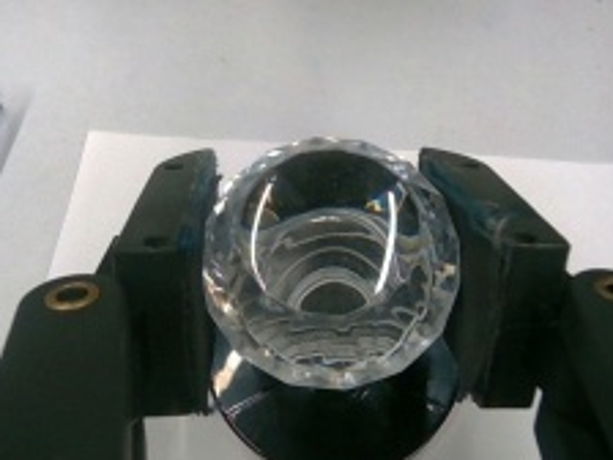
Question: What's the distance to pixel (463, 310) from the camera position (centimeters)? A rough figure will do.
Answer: 10

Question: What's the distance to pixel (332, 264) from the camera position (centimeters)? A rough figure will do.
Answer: 10

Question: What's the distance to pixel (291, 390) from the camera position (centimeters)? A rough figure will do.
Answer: 10

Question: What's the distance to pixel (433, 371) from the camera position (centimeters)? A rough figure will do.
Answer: 11

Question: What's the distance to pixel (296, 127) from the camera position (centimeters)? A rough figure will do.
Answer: 16

